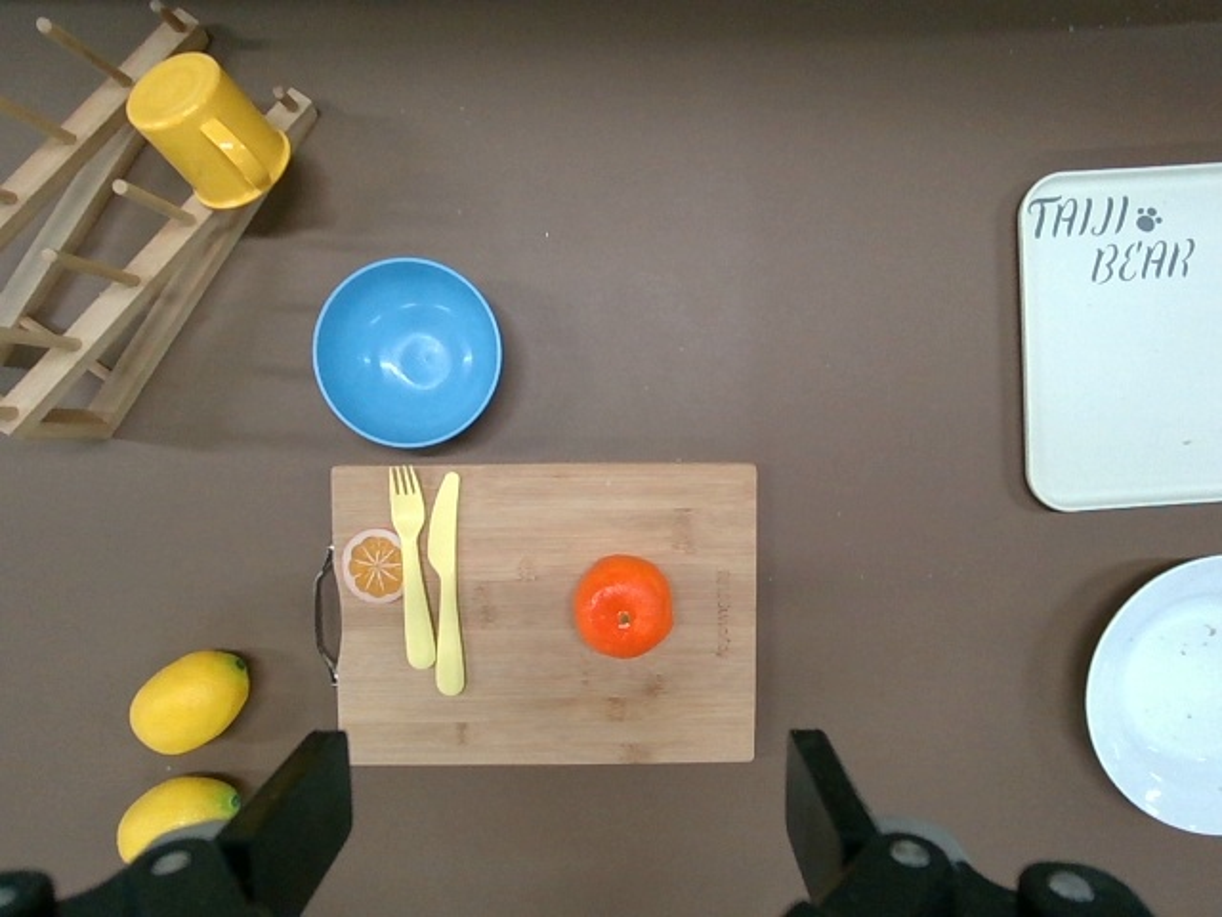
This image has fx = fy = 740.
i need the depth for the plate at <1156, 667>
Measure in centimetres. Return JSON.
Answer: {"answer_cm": 59.2}
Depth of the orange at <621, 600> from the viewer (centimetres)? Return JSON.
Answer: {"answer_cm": 52.1}
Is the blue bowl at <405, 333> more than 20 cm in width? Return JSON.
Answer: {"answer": false}
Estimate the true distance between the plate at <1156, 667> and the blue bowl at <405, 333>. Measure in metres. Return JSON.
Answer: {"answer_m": 0.652}
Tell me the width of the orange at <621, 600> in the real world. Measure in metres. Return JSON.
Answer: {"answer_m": 0.070}
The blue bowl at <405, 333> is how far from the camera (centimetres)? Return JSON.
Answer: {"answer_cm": 56.2}
